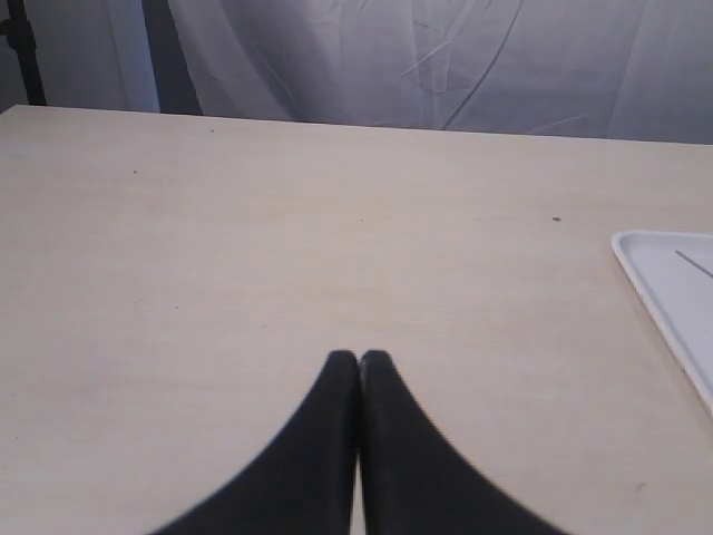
What's the camera's distance to the spot at column 280, row 247?
[A] 94.4cm
[B] 22.1cm
[C] 45.6cm
C

Estimate the distance from the camera to the spot at column 489, row 389.
[A] 34.0cm
[B] 22.3cm
A

Measure the spot at column 525, row 347 to the spot at column 280, row 247, straight line.
[A] 87.9cm
[B] 20.7cm
[C] 54.3cm
[D] 33.6cm
B

How far into the scene is the spot at column 558, row 411, counting from the camera?
[A] 32.7cm
[B] 57.3cm
A

